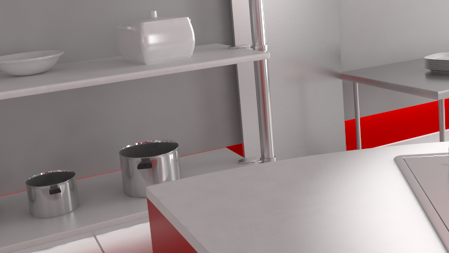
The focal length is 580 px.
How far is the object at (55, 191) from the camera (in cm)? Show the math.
Endpoints: (27, 194), (78, 194)
Real span: about 19.2 cm
Span in pixels = 78 - 27 = 51 px
Depth = focal length * real span / span in pixels = 580 * 19.2 / 51 = 218.4 cm
